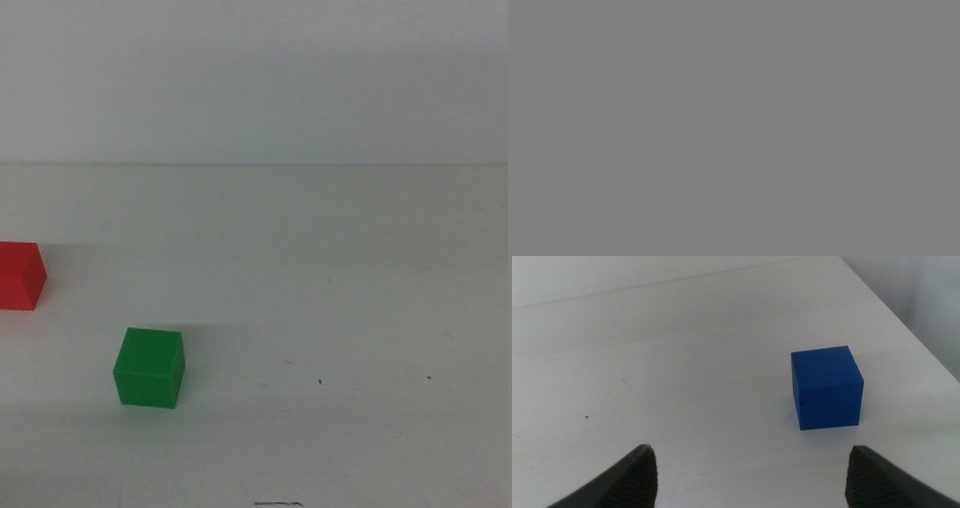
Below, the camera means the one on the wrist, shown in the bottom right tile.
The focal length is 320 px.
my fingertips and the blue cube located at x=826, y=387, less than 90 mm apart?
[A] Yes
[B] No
[B]
